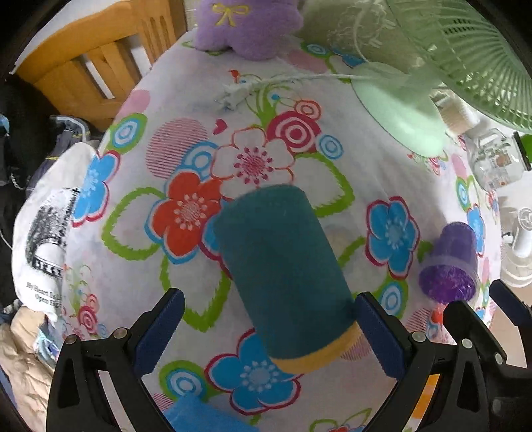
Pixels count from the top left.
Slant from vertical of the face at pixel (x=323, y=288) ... 73°
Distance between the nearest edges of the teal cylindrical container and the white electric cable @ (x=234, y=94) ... 109 millimeters
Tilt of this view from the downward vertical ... 14°
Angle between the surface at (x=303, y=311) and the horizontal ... 12°
